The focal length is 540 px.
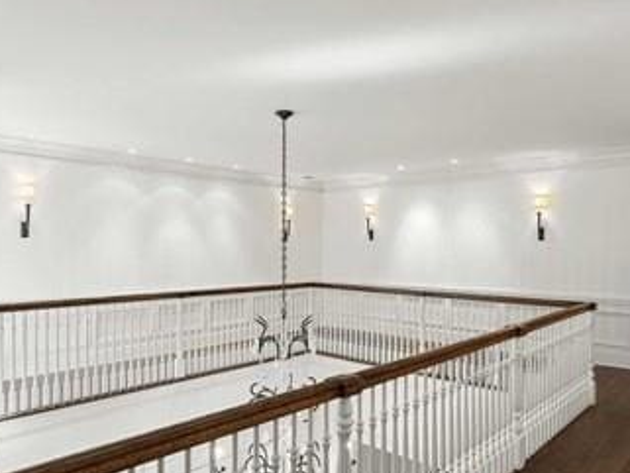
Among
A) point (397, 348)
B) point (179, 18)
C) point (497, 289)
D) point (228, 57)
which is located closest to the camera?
point (179, 18)

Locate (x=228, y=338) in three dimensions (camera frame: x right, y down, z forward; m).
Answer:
(-0.98, 1.19, 6.36)

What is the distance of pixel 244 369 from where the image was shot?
632cm

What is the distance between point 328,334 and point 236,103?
3.57m

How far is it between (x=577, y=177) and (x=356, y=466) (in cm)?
585

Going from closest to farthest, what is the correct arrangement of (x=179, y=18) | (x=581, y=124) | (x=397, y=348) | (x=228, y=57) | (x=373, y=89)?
(x=179, y=18), (x=228, y=57), (x=373, y=89), (x=581, y=124), (x=397, y=348)

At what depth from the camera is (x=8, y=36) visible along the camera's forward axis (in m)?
3.30

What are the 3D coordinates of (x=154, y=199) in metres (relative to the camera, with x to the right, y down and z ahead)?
(-2.17, -0.50, 7.58)

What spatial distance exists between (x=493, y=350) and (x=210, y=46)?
2614mm

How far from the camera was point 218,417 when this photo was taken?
1.73 m

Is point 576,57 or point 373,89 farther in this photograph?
point 373,89

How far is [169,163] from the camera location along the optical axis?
764 cm

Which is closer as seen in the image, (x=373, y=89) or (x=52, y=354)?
(x=373, y=89)

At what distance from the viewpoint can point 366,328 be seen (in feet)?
22.2

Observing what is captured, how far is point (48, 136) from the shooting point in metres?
6.20

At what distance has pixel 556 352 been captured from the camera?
4259 millimetres

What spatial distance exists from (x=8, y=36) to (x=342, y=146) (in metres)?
3.92

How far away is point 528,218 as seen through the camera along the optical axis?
724cm

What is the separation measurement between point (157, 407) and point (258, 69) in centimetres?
350

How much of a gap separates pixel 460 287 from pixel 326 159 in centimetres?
271

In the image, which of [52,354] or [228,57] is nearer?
[228,57]

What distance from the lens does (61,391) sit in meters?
4.98

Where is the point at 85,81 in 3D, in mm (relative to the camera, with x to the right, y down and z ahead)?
(-1689, -1148, 4172)
